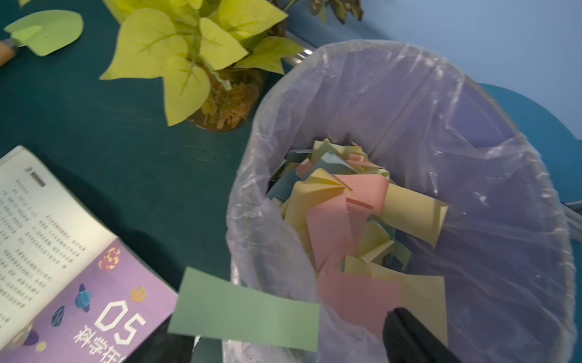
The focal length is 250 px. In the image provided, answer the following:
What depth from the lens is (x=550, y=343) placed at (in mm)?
167

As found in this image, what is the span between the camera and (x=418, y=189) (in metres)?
0.31

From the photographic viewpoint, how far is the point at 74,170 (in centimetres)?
35.4

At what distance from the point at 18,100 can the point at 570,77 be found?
0.79 meters

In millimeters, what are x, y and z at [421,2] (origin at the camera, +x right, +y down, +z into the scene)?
(176, -226, 352)

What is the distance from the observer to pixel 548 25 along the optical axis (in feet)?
1.06

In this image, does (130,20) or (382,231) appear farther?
(382,231)

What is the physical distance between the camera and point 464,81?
0.22 m

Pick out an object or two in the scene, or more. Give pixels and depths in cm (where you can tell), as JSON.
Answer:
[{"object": "bin", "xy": [489, 136], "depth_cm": 23.1}, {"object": "book", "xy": [14, 252], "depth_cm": 30.2}, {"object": "dark green mat", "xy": [142, 158], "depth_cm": 38.7}, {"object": "trowel", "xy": [21, 39], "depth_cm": 38.0}, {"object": "plant", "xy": [174, 43], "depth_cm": 19.2}, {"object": "note", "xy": [244, 308]}]

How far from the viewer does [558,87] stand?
37.5 cm

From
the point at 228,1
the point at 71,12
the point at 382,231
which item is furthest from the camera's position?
the point at 71,12

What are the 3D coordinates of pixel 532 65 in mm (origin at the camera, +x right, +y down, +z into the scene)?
(337, -151, 365)

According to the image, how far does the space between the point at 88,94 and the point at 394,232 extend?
49.9 cm

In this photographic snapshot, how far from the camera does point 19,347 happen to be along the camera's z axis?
0.914 ft

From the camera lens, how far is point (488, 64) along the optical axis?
0.39 metres

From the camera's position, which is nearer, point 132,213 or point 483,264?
point 483,264

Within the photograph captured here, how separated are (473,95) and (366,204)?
14.1 centimetres

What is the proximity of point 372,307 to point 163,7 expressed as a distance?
31.6 cm
